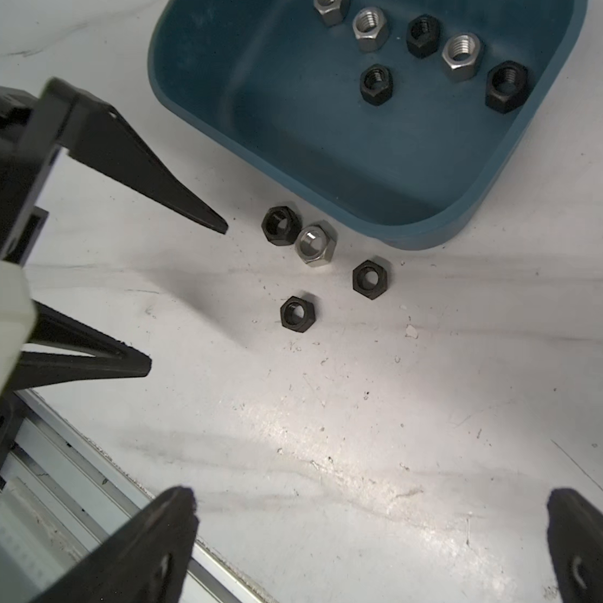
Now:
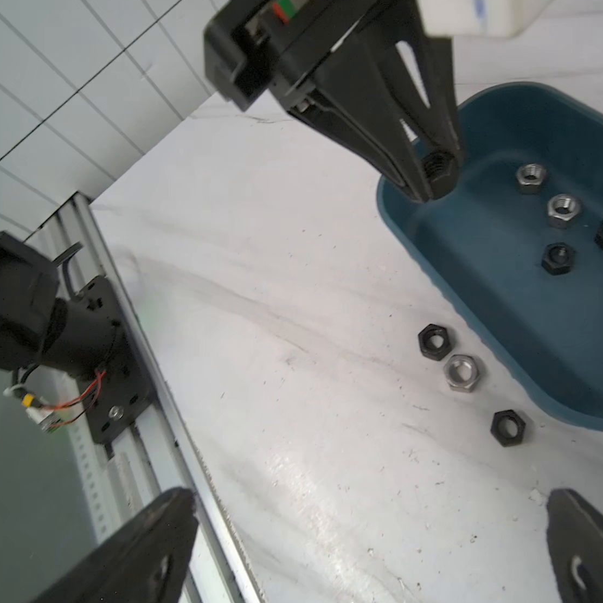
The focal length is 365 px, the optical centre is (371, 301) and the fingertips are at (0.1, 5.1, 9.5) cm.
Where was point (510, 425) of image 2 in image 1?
[370, 276]
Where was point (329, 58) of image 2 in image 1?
out of view
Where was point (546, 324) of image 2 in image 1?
[381, 160]
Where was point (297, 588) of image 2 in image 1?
[224, 514]
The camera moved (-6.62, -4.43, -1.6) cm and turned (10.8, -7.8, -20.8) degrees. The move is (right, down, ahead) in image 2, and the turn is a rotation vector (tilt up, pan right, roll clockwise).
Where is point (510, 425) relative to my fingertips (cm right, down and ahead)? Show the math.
In image 1: (370, 276)
Lens distortion: small
Corrected for the turn = (370, 276) rotated by (-10.8, 7.8, 20.8) degrees = (416, 354)
Parallax in x = 416 − 510 = -94 px
Pixels from centre = 416 − 371 = 45 px
Depth = (focal length × move right − pixels from centre × move ahead) / parallax = (365 × (-6.62) − 45 × (-1.6)) / (-94) = (-2416.3 − (-72)) / (-94) = -2344.3 / (-94) = 24.9 cm
Right of the camera ≈ 9.5 cm
Down from the camera ≈ 7.9 cm
Offset = (right, down, depth) − fingertips = (9.5, 7.9, 24.9) − (0.1, 5.1, 9.5) = (9.4, 2.8, 15.4) cm
Between the fingers? no
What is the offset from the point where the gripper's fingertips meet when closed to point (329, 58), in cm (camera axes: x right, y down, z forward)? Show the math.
In image 1: out of view, so can't triangulate
Estimated depth ≈ 14.9 cm
Right of the camera ≈ -1.7 cm
Down from the camera ≈ -9.3 cm
Offset = (right, down, depth) − fingertips = (-1.7, -9.3, 14.9) − (0.1, 5.1, 9.5) = (-1.8, -14.4, 5.4) cm
Between the fingers? no
